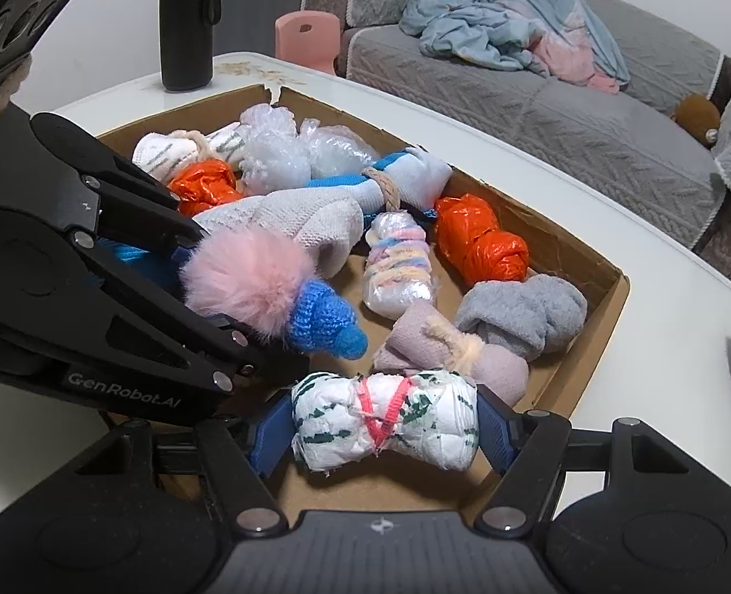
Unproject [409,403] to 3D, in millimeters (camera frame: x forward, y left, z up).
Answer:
(122, -13, -32)

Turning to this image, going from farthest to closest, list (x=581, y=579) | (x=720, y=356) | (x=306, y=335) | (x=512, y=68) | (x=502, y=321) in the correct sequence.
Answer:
(x=512, y=68) > (x=720, y=356) > (x=502, y=321) > (x=306, y=335) > (x=581, y=579)

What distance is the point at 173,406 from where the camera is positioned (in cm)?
10.2

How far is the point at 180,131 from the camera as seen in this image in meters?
0.264

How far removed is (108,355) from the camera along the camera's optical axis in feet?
0.272

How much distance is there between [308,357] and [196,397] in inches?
3.35

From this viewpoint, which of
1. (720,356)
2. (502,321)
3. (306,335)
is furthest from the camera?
(720,356)

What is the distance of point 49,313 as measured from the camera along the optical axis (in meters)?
0.076

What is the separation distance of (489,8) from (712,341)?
1.218 meters

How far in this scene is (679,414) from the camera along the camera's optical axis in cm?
19.5

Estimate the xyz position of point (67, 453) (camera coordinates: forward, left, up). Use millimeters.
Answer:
(143, 136, -70)

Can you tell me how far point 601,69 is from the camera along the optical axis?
3.592 ft

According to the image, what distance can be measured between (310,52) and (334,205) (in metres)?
1.118

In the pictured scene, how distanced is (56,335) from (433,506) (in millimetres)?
144

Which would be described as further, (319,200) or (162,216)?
(319,200)

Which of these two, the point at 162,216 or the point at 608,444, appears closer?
the point at 608,444

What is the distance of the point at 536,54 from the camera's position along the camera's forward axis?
1.023 m

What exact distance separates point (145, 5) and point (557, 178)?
139.7cm

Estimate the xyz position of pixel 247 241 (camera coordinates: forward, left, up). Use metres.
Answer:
(0.160, 0.047, 0.022)

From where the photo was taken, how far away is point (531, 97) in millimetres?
939

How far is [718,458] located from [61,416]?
1.196 feet

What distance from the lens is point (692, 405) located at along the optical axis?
199 mm

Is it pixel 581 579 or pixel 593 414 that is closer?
pixel 581 579
